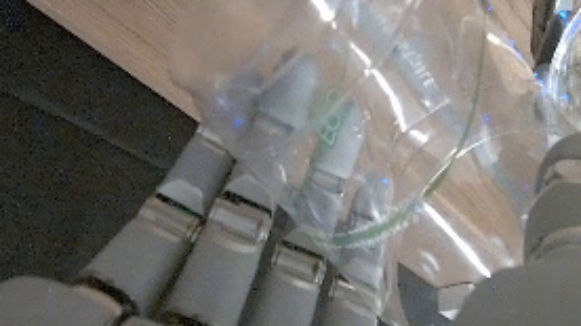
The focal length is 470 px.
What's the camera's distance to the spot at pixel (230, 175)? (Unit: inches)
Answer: about 4.9 in
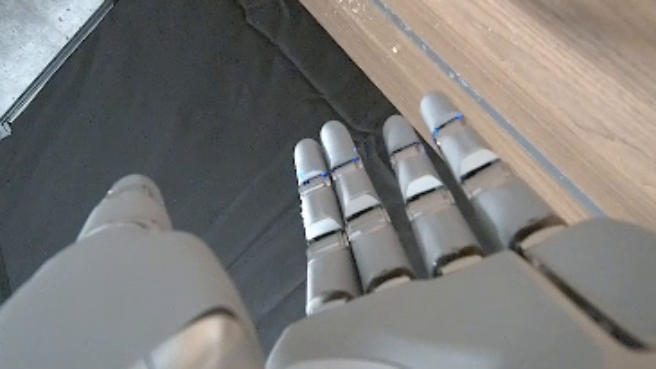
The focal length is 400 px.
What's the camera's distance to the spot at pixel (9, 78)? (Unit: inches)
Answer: about 42.4 in
